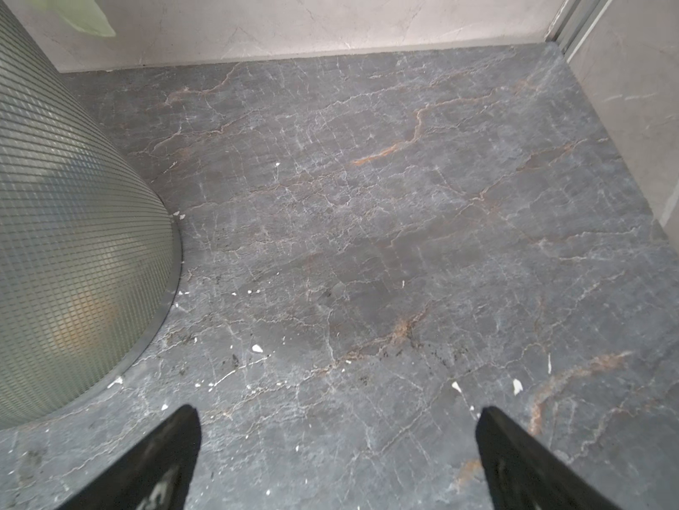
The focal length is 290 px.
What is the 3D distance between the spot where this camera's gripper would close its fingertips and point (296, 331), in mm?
151

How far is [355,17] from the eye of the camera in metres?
0.364

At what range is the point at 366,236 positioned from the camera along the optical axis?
0.274 metres

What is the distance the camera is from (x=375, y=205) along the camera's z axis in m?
0.286

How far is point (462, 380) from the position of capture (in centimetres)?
22.7

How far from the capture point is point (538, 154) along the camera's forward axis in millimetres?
312

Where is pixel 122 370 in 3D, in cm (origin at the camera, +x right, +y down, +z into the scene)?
(-17.0, 8.4, 22.6)

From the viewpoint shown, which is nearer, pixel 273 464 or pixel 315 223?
pixel 273 464

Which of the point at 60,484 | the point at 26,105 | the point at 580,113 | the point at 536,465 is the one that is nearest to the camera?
the point at 536,465

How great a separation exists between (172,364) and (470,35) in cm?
51.5

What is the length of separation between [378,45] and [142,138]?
0.318 m

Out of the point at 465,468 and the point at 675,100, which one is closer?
the point at 465,468

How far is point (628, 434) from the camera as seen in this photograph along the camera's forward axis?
8.37 inches

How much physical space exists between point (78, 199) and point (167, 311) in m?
0.116

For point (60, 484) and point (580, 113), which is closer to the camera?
point (60, 484)

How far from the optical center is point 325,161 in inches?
12.09

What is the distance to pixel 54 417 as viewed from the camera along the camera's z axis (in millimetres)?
216

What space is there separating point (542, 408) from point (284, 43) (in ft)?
1.532

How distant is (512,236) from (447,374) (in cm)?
14.1

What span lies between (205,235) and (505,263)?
0.284 m

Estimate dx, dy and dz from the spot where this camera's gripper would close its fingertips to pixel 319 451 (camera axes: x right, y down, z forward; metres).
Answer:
(-0.017, 0.083, 0.113)

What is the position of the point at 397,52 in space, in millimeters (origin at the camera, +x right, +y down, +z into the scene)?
(75, -247, 373)

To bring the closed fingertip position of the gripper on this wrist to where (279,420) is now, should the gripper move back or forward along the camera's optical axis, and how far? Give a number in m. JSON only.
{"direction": "forward", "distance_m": 0.121}

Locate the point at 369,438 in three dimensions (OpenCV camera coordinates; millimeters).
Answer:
(23, 127, 212)

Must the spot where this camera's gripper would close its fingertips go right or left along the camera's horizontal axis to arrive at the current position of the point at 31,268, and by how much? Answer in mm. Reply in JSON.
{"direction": "left", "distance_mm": 147}

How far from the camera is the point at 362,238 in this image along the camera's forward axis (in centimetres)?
27.3

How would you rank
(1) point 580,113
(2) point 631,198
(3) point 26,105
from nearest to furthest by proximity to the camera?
(3) point 26,105 < (2) point 631,198 < (1) point 580,113
